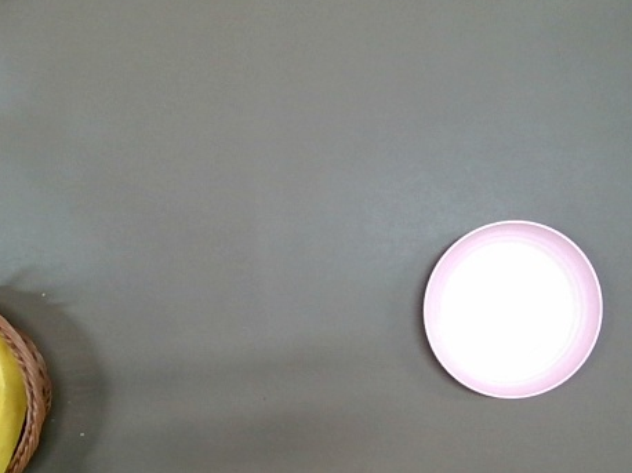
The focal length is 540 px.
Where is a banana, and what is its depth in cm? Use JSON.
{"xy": [3, 413], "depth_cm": 56.2}
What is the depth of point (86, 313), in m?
0.62
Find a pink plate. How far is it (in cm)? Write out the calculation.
Position in the image: (512, 293)
Opposite edges: (424, 309), (602, 309)
Size in pixels = 602 - 424 = 178 px
True size ~ 19.8 cm
Distance = focal length * true size / size in pixels = 540 * 19.8 / 178 = 60.1 cm
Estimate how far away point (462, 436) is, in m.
0.62
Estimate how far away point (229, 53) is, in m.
0.60
